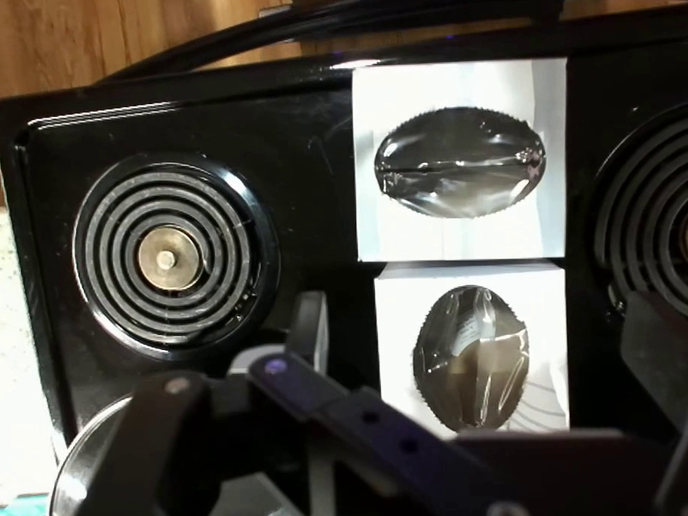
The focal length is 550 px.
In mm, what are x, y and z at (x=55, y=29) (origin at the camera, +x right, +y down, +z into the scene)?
(-728, -580, 1453)

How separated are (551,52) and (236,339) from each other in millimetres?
347

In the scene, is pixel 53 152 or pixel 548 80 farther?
pixel 53 152

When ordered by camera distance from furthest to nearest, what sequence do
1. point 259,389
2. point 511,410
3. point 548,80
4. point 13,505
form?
point 13,505 → point 548,80 → point 511,410 → point 259,389

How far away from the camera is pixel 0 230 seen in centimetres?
57.0

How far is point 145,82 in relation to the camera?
0.47 metres

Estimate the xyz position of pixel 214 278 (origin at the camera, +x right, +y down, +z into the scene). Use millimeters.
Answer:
(-109, 18, 477)

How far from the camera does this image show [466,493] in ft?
0.23

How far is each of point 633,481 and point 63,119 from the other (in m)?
0.51

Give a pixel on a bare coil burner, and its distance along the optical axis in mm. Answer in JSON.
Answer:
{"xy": [173, 258], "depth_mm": 477}

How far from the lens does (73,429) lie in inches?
20.90

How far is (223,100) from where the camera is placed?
464mm

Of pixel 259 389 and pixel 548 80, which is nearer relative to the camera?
pixel 259 389

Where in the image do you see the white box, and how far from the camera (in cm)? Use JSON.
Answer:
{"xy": [396, 336], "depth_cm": 33.3}

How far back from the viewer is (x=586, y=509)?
0.08 metres

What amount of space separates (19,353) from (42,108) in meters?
0.26

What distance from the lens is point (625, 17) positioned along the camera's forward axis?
401 millimetres

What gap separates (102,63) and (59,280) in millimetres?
1117

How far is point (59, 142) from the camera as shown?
492 millimetres

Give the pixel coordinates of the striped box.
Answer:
(460, 239)
